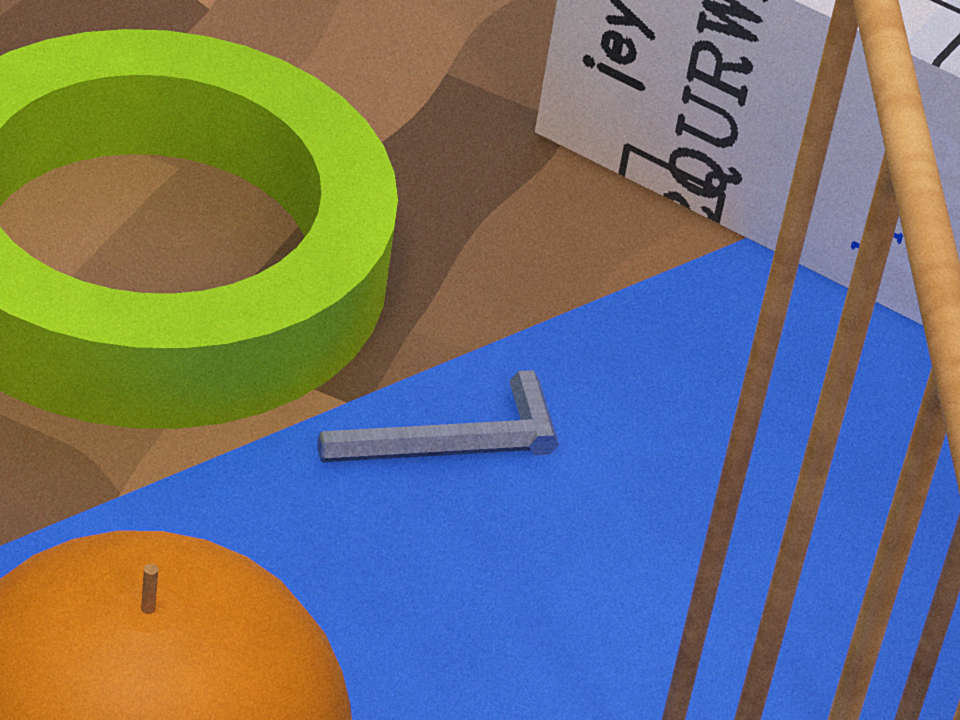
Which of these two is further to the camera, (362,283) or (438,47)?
(438,47)

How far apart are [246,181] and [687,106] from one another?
4.16 inches

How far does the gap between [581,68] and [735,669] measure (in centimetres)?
17.0

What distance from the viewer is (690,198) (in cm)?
76.8

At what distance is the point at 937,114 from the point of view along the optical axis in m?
0.71

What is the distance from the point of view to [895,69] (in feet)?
1.54

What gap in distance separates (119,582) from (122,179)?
209 millimetres

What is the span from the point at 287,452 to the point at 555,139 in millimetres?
129

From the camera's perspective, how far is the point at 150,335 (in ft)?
2.24

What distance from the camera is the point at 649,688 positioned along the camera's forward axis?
657 millimetres

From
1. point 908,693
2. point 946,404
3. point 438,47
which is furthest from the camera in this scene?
point 438,47

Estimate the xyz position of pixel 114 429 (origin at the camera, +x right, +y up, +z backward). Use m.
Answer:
(-0.079, -0.015, -0.694)

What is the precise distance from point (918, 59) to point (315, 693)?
0.23 m

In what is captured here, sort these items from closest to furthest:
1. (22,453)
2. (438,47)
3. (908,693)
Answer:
1. (908,693)
2. (22,453)
3. (438,47)

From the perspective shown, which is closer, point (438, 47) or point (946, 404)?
point (946, 404)

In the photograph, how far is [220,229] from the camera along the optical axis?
2.450 feet

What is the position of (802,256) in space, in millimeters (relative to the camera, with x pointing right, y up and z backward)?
(76, 24, -758)

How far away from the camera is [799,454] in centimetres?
71.3

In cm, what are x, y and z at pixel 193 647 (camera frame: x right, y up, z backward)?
(-5.0, -5.0, -55.6)

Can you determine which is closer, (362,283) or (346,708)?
(346,708)

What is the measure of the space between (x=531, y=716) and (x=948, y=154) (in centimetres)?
16.7

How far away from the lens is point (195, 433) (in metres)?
0.70

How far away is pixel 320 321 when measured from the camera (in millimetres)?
697
